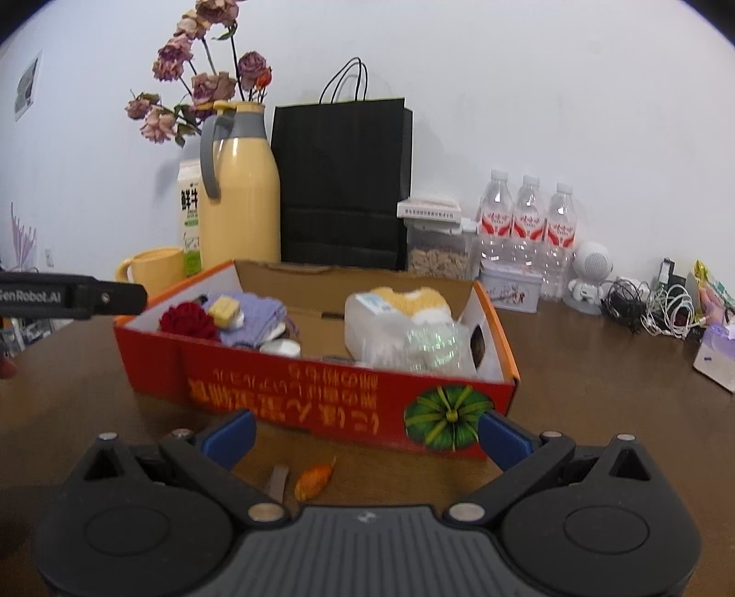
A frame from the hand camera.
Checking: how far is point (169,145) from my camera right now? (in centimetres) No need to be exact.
approximately 70 cm
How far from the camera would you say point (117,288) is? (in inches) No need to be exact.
approximately 6 in
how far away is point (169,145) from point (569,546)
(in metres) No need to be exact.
approximately 1.01 m
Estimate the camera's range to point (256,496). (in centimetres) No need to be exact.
approximately 6 cm
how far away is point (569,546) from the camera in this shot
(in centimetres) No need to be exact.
approximately 4 cm
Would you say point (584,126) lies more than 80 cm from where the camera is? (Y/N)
N
